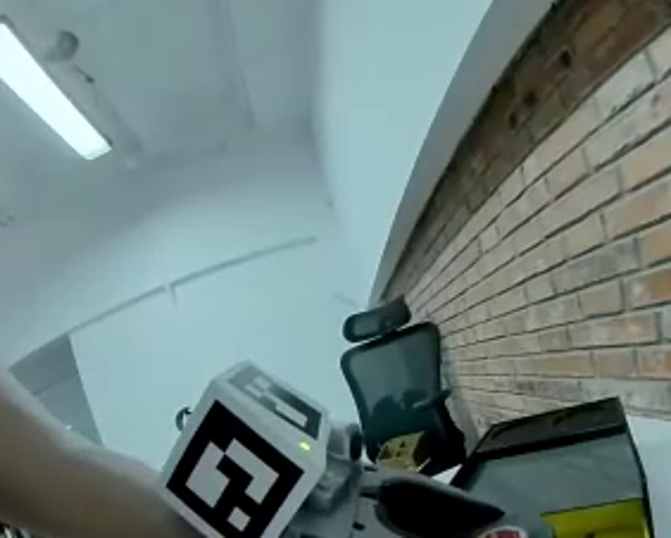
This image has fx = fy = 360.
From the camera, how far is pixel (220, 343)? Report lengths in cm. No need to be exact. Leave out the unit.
295
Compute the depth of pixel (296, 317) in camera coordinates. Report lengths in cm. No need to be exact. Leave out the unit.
296
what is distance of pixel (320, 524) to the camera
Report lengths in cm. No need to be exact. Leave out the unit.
15
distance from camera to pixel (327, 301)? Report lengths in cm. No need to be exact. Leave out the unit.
297
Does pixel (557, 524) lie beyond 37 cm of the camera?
No
